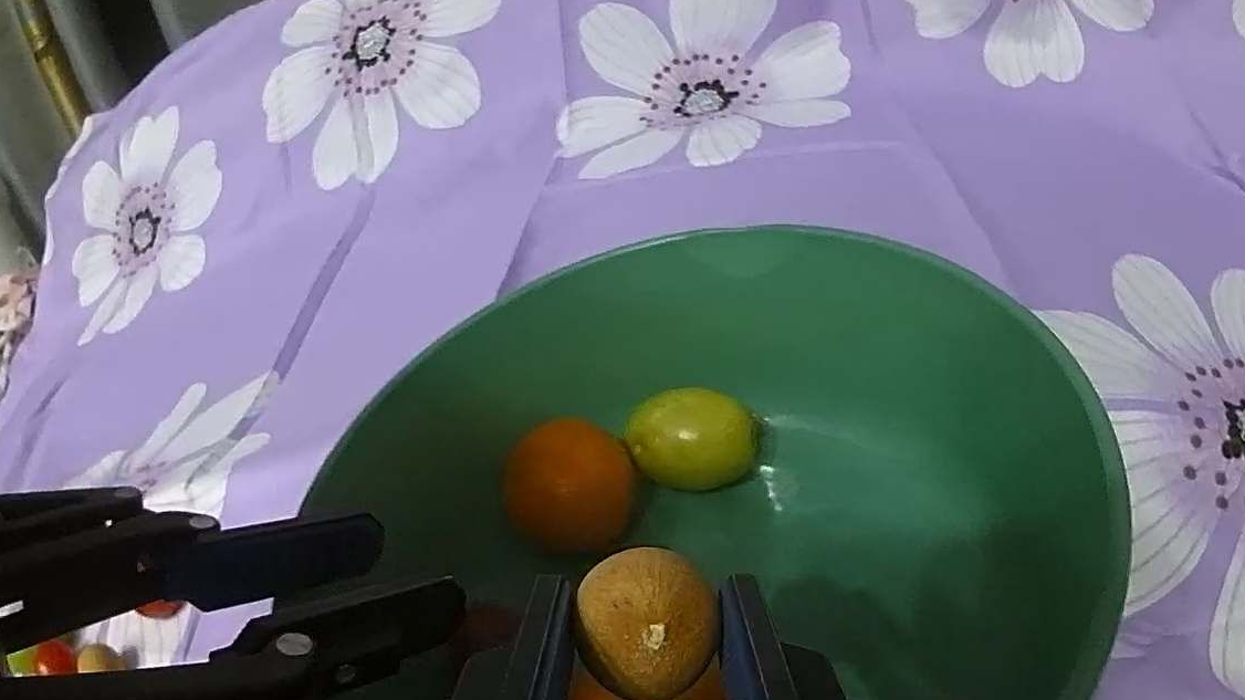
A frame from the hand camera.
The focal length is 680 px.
the green fruit seen at x=694, y=441 width, estimated: 0.044 m
the tan fruit seen at x=646, y=610 → the green fruit seen at x=694, y=441 length: 0.110 m
sensor-to-tan fruit seen at x=646, y=610 distance: 0.111 m
depth reading for the green bowl: 0.192 m
